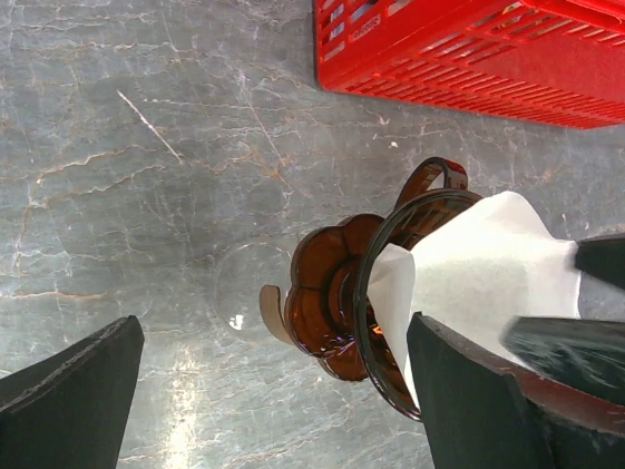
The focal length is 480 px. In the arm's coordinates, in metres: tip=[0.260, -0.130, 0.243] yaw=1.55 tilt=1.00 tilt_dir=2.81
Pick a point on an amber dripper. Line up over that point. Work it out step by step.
Amber dripper: at (323, 322)
Spot straight below the gripper: (138, 307)
Offset right in the picture ≈ 0.071 m
Offset up in the picture ≈ -0.005 m
Picture right, in the arm's axes = (cos(yaw), sin(yaw)) = (cos(1.55), sin(1.55)) = (0.021, 1.000)
Picture up, in the arm's axes = (-sin(yaw), cos(yaw)) = (-1.000, 0.021)
Move = offset right × picture right + offset up × picture up = 0.071 × (0.021, 1.000) + (-0.005) × (-1.000, 0.021) = (0.006, 0.071) m
New position = tip + move = (0.260, -0.130) + (0.006, 0.071) = (0.266, -0.059) m
Length of the move = √(0.006² + 0.071²) = 0.071 m
Lined up already (within 0.02 m)? 0.071 ≥ 0.02, so no
